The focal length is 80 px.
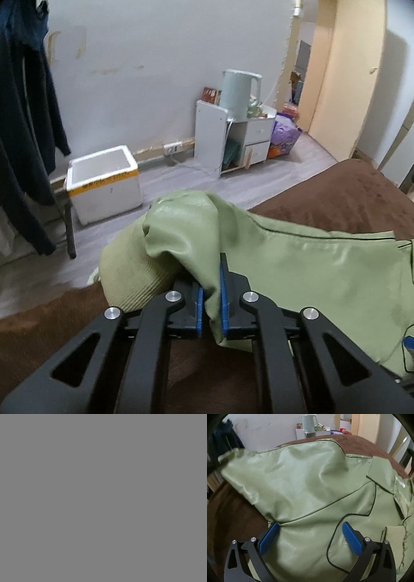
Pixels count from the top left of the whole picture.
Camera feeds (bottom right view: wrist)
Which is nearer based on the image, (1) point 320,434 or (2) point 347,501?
(2) point 347,501

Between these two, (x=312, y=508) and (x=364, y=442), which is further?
(x=364, y=442)

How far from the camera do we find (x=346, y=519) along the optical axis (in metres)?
0.117

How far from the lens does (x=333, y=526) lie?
115mm

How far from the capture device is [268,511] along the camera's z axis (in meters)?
0.108

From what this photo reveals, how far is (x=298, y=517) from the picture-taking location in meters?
0.112

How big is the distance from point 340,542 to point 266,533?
0.103 metres

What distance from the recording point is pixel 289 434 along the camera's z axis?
0.816 meters

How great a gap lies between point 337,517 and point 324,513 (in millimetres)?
23

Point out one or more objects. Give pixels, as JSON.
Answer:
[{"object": "jacket", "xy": [304, 478]}]

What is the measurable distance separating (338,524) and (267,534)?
101 millimetres

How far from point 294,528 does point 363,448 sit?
380mm

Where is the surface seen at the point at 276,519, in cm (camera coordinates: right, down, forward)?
(-5.2, 2.9, 11.1)

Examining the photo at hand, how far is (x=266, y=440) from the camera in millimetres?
726

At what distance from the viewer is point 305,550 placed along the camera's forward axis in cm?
9.8

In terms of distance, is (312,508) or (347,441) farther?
(347,441)

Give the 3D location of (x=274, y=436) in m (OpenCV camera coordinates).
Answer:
(-0.470, -0.853, 0.727)

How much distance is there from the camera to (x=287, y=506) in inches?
4.71
